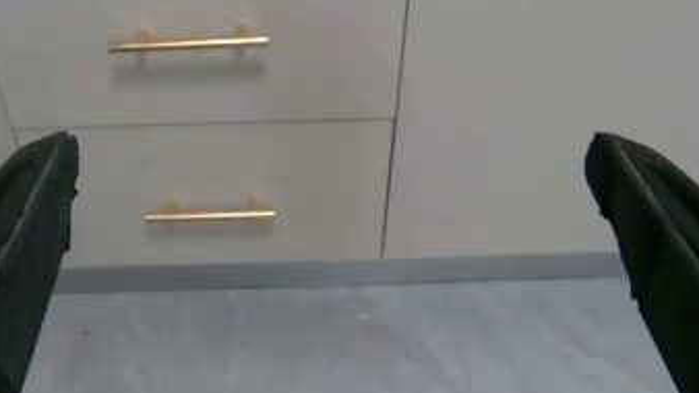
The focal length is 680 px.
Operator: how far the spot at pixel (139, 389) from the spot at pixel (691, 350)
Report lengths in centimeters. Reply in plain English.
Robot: Straight-line distance, the spot at pixel (139, 389) to the spot at pixel (691, 350): 85.2 cm.
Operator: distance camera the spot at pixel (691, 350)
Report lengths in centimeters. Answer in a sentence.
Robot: The distance between the lens and the spot at pixel (691, 350) is 9.5 cm.
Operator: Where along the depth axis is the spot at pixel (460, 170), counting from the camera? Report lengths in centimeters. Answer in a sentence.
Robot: The z-distance from the camera to the spot at pixel (460, 170) is 83.3 cm.
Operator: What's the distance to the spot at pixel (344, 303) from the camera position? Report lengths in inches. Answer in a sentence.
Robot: Relative to the camera, the spot at pixel (344, 303) sits at a depth of 37.0 in.
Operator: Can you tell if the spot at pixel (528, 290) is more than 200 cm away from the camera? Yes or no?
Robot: No.
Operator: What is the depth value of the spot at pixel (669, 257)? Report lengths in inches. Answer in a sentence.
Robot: Measured from the camera, the spot at pixel (669, 257) is 3.9 in away.
